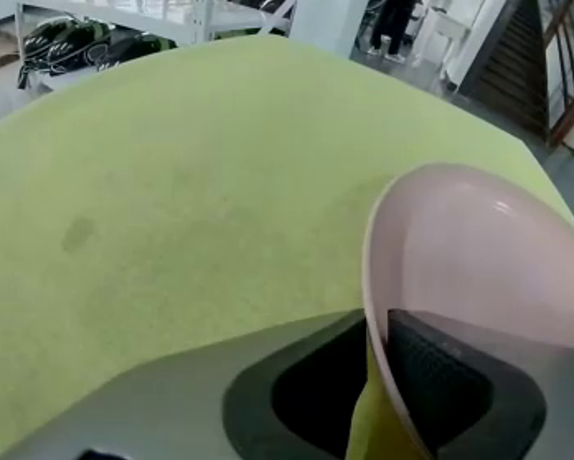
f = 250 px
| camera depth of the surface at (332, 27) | 0.76 m |
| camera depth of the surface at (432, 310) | 0.13 m |
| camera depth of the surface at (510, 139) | 0.34 m |
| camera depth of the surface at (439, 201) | 0.16 m |
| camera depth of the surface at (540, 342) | 0.11 m |
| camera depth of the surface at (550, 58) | 1.74 m |
